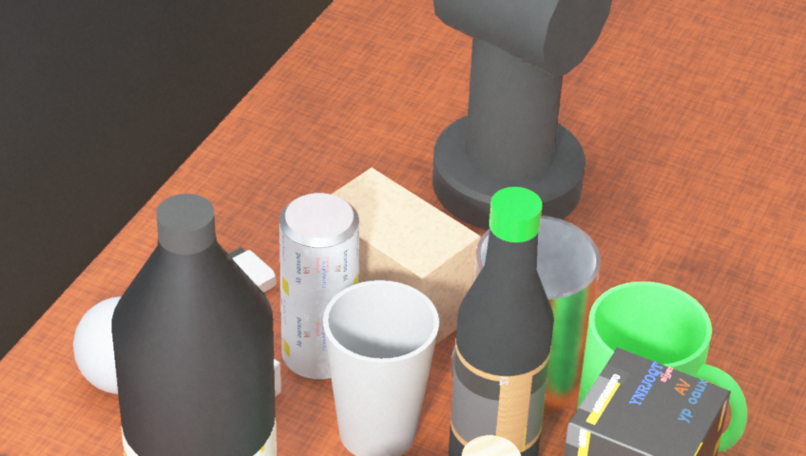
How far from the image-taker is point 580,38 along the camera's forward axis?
4.357ft

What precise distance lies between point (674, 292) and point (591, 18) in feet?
0.743

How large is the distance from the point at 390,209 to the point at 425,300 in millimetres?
125

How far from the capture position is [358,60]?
5.166 feet

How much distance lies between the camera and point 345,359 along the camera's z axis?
117.3 cm

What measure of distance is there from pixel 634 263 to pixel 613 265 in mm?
16

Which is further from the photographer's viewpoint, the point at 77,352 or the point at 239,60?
the point at 239,60

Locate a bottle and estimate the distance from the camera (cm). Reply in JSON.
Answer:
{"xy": [504, 334], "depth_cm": 112.6}

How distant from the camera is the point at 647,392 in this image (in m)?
1.029

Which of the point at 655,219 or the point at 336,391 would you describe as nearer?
the point at 336,391

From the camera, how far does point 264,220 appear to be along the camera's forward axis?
141.9 centimetres

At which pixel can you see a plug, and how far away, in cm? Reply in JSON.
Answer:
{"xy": [255, 268], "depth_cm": 136.0}

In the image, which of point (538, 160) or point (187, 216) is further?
point (538, 160)

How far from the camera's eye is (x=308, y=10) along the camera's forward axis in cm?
218.3

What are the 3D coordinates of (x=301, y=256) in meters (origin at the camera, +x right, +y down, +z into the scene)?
(-0.066, 0.019, 1.215)

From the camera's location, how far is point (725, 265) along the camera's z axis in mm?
1397

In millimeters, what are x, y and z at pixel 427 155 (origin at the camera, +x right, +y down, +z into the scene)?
(19, -58, 1483)

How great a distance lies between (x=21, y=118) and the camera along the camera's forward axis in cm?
167.2

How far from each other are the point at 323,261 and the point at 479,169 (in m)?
0.237
